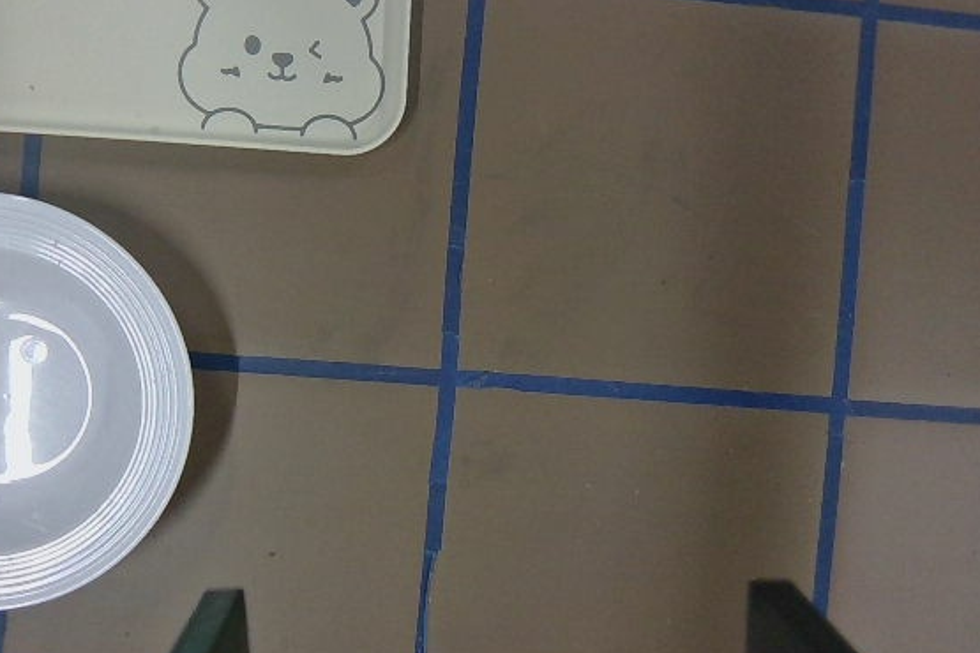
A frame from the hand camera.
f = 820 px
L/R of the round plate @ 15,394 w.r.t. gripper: Left.
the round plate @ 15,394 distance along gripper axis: 30.2 cm.
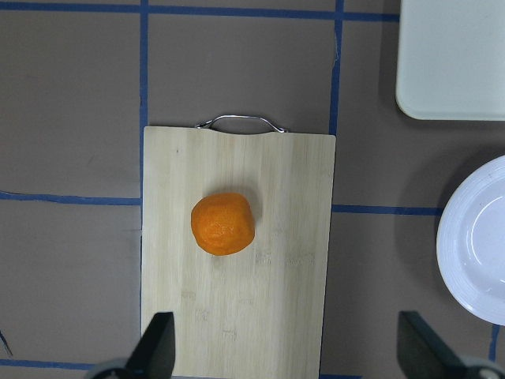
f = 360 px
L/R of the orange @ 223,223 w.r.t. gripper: Left.
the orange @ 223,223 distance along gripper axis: 25.2 cm.
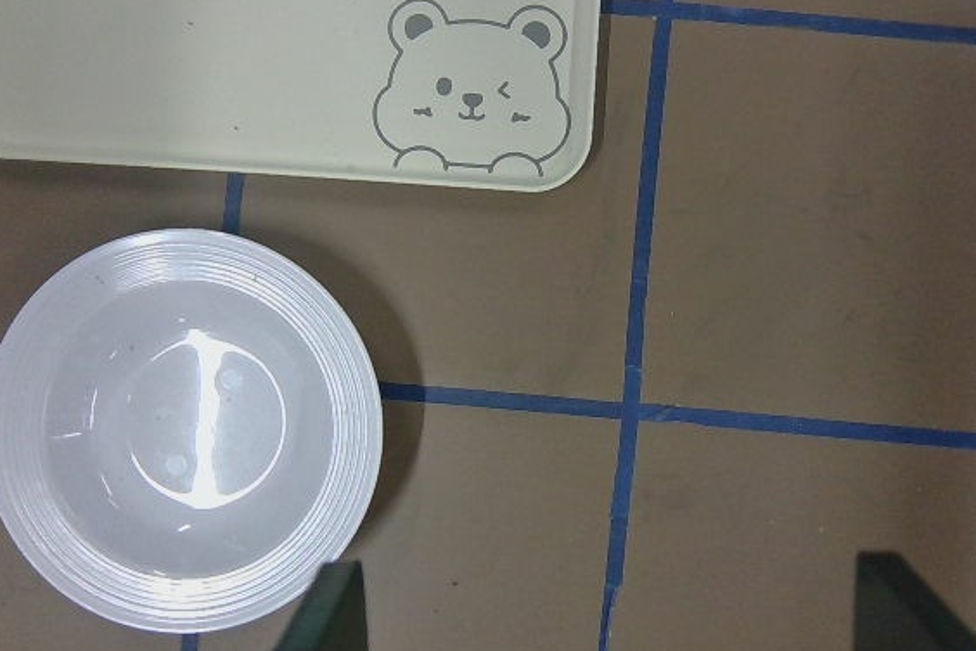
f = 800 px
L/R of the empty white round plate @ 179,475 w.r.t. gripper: Left.
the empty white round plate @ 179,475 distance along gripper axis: 30.4 cm.
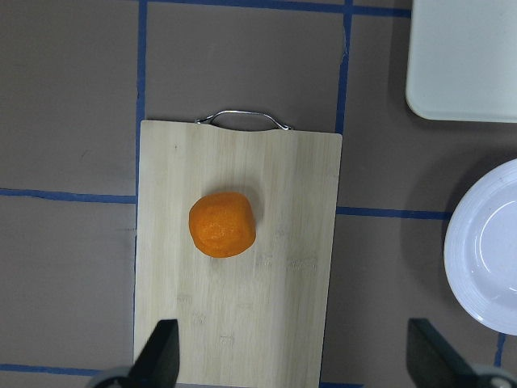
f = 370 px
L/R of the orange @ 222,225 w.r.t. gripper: Left.
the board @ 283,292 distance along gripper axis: 30.3 cm.
